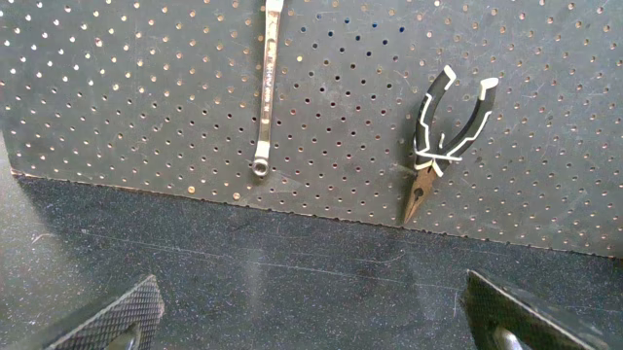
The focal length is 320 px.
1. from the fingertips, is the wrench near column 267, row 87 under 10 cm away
No
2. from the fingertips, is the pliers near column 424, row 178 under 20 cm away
No
